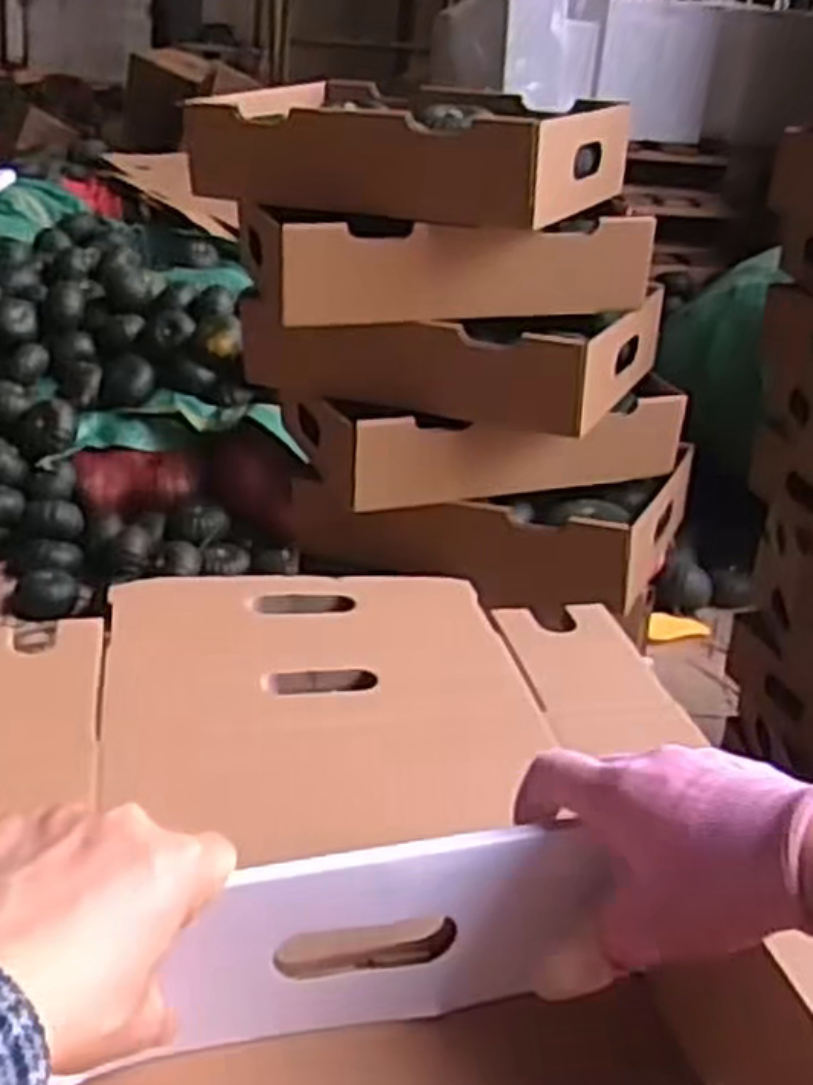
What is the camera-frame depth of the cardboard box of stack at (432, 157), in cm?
101.9
